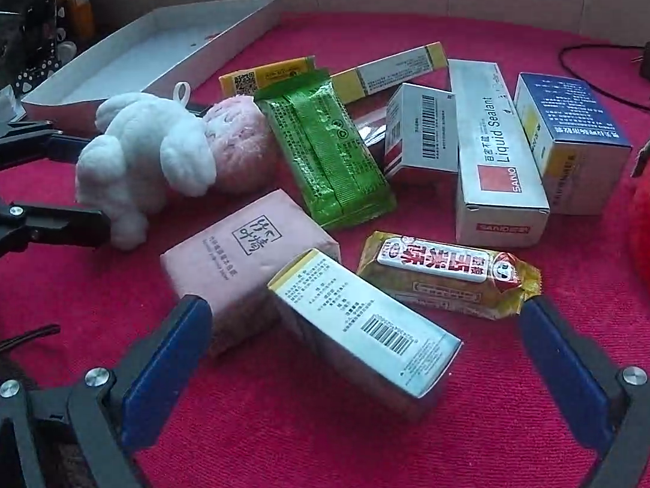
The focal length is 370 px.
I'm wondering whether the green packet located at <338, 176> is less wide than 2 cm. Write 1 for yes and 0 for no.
0
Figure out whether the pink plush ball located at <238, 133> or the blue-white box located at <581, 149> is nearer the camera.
The blue-white box.
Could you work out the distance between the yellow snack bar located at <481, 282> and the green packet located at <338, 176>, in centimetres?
9.2 cm.
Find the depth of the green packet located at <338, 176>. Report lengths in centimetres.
19.5 cm.
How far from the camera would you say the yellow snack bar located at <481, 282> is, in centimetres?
14.3 cm.
